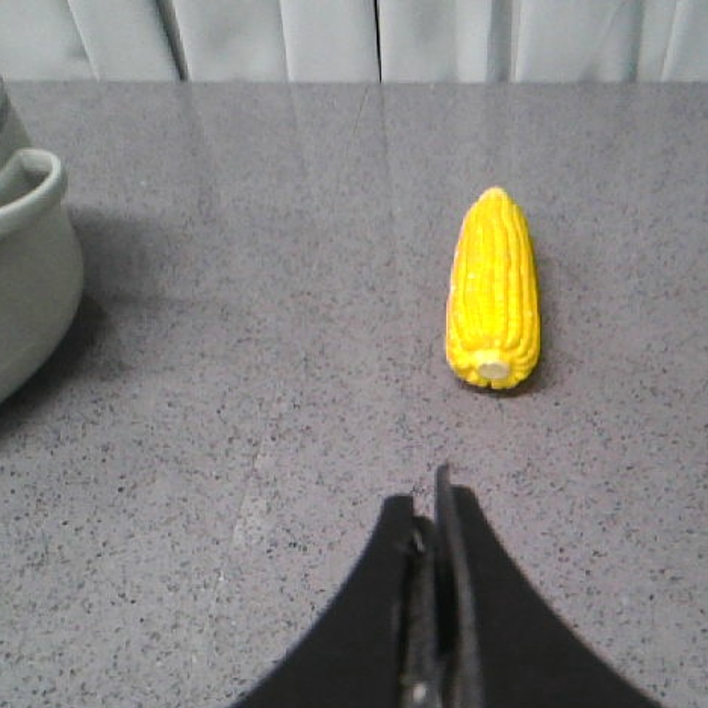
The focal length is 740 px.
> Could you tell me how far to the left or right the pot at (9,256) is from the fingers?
0.203 m to the left, approximately.
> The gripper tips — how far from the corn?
Distance is 0.287 m.
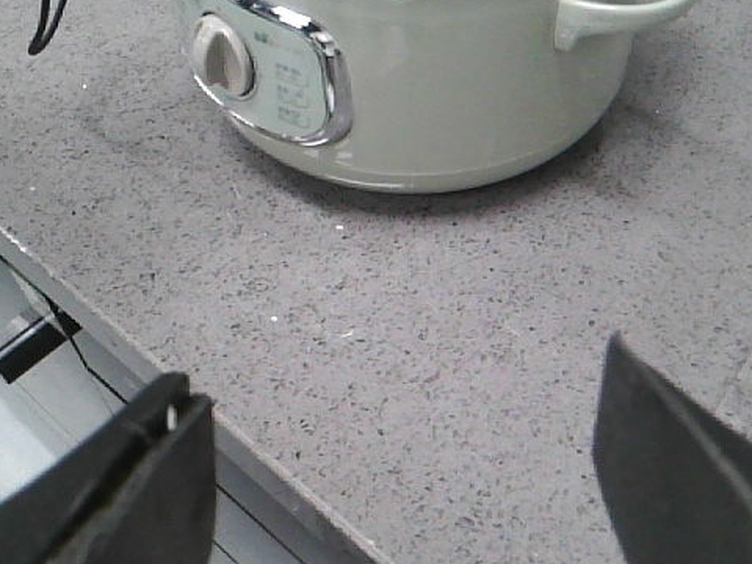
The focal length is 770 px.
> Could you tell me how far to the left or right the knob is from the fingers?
0.080 m to the left, approximately.
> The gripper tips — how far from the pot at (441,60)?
Distance is 0.231 m.
